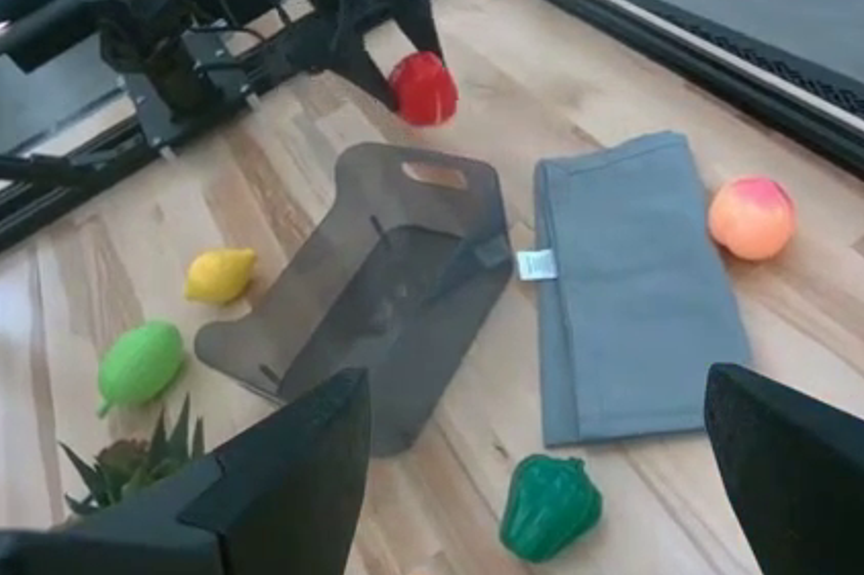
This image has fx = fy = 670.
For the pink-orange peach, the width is 5.2 centimeters.
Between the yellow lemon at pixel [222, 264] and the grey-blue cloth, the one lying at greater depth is the yellow lemon.
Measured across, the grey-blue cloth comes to 11.9 centimeters.
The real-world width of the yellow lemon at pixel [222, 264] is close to 4.6 centimeters.
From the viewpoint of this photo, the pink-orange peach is 40.5 centimeters away.
